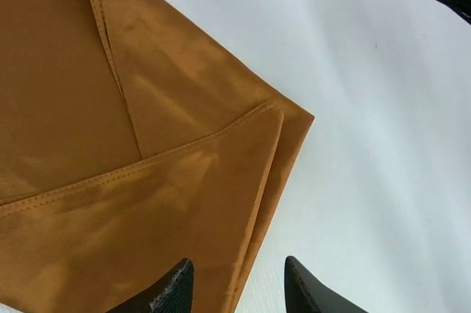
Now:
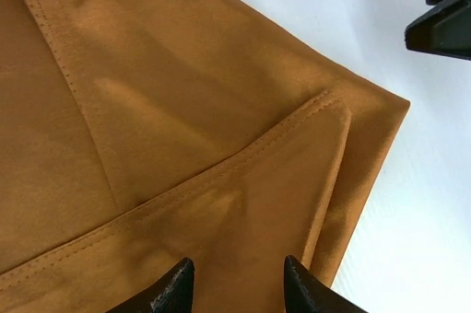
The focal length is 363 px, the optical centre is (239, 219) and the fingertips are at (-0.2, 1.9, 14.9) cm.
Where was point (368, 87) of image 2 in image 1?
[290, 104]
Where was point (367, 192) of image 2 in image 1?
[291, 165]
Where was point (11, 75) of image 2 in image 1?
[80, 63]
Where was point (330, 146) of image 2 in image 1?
[271, 133]
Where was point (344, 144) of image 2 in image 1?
[279, 133]
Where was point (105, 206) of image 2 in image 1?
[132, 152]
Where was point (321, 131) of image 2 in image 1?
[266, 123]
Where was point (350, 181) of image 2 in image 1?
[281, 159]
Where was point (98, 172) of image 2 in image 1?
[129, 131]
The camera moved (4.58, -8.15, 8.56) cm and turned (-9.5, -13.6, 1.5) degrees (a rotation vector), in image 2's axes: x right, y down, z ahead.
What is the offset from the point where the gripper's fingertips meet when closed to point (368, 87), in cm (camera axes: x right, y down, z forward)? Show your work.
In image 1: (290, 104)
Lens distortion: small
Corrected for the turn = (290, 104) rotated by (9.5, 13.6, -1.5) degrees = (386, 20)
Disparity in y = 20 − 87 = -67 px
Pixels from centre = 20 − 219 = -199 px
Depth = (focal length × move down − pixels from centre × move ahead) ÷ disparity = (363 × (-8.15) − (-199) × 8.56) ÷ (-67) = (-2958.45 − (-1703.44)) ÷ (-67) = -1255.01 ÷ (-67) = 18.7 cm
Right of the camera = (x − centre x) × depth ÷ focal length = (368 − 239) × 18.7 ÷ 363 = 6.6 cm
Down from the camera = (y − centre y) × depth ÷ focal length = (87 − 219) × 18.7 ÷ 363 = -6.8 cm
From the fingertips = (right, down, depth) − fingertips = (6.6, -6.8, 18.7) − (-0.2, 1.9, 14.9) = (6.8, -8.7, 3.8) cm
Between the fingers? no
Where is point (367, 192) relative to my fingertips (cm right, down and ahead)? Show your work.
In image 1: (291, 165)
Lens distortion: small
Corrected for the turn = (291, 165) rotated by (9.5, 13.6, -1.5) degrees = (386, 92)
Disparity in y = 92 − 192 = -100 px
Pixels from centre = 92 − 219 = -127 px
Depth = (focal length × move down − pixels from centre × move ahead) ÷ disparity = (363 × (-8.15) − (-127) × 8.56) ÷ (-100) = (-2958.45 − (-1087.12)) ÷ (-100) = -1871.33 ÷ (-100) = 18.7 cm
Right of the camera = (x − centre x) × depth ÷ focal length = (367 − 239) × 18.7 ÷ 363 = 6.6 cm
Down from the camera = (y − centre y) × depth ÷ focal length = (192 − 219) × 18.7 ÷ 363 = -1.4 cm
From the fingertips = (right, down, depth) − fingertips = (6.6, -1.4, 18.7) − (-0.2, 1.9, 14.9) = (6.8, -3.3, 3.8) cm
Between the fingers? no
